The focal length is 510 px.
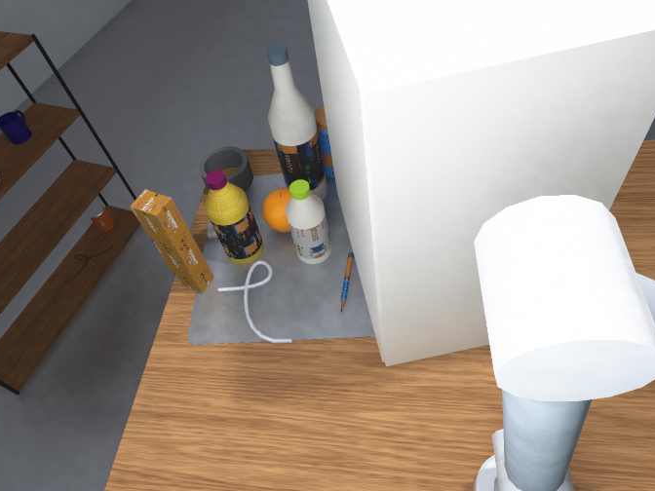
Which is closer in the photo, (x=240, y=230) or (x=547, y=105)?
(x=547, y=105)

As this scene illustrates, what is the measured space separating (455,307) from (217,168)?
0.592 m

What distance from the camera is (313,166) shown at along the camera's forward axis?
2.876 ft

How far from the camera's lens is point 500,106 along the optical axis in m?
0.394

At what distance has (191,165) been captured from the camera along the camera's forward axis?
2446 mm

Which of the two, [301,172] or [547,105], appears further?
[301,172]

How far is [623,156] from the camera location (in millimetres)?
467

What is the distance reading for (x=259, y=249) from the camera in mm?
883

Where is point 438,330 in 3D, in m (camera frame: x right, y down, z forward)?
(0.147, 0.113, 0.679)

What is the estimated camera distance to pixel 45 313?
200.2 centimetres

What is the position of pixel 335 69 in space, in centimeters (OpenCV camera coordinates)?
(0.8, -17.4, 50.3)

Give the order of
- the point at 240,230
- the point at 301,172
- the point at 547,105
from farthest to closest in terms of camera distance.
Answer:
the point at 301,172 > the point at 240,230 > the point at 547,105

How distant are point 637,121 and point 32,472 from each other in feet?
6.299

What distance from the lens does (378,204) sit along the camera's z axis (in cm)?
45.8

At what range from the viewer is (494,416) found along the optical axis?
683mm

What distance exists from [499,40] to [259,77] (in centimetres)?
260.4

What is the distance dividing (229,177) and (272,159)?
0.405 feet

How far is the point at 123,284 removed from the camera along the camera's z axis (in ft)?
6.756

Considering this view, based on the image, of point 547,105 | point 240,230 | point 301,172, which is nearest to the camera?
point 547,105

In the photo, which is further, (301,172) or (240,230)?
(301,172)

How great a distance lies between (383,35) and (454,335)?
1.425 feet

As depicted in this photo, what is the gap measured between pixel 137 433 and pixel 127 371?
1.199 meters

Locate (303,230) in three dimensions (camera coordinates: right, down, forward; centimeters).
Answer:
(-3.8, -2.4, 79.3)
